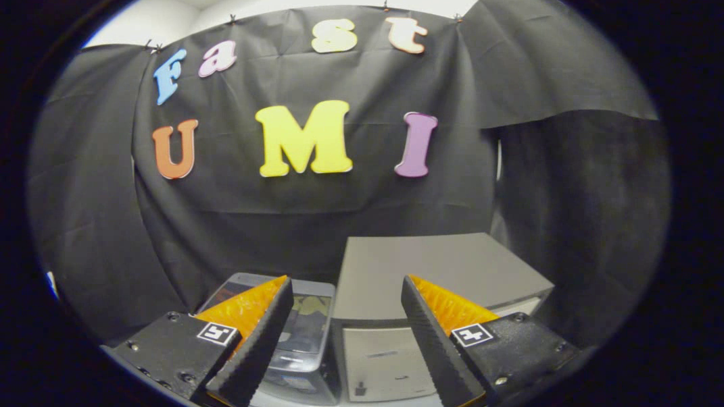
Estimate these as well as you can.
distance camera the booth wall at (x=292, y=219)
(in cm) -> 72.9 centimetres
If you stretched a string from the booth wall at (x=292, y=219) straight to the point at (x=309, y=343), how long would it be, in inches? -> 18.8 inches
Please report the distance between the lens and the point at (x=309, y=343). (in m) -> 0.385 metres
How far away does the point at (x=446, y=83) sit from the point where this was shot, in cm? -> 64.5 centimetres
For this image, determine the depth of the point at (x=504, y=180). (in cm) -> 70.8 centimetres
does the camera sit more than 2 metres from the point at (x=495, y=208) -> no
